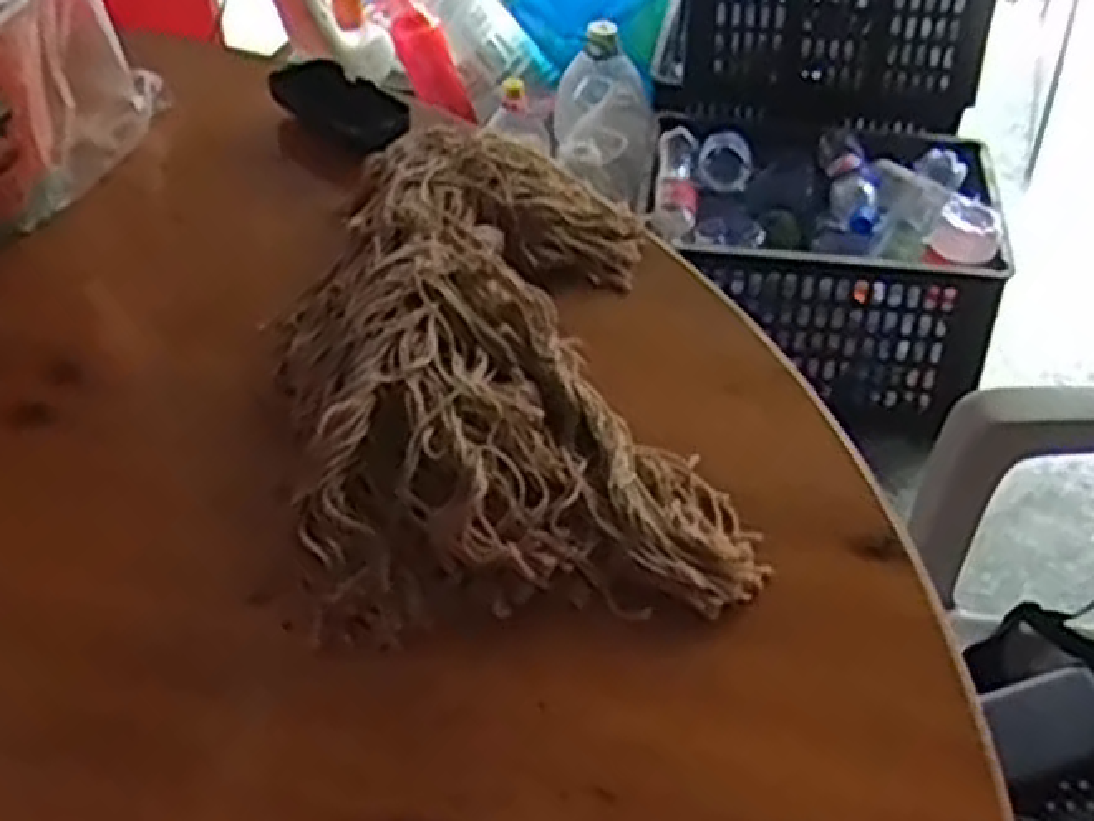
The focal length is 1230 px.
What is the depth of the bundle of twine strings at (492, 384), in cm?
63.0
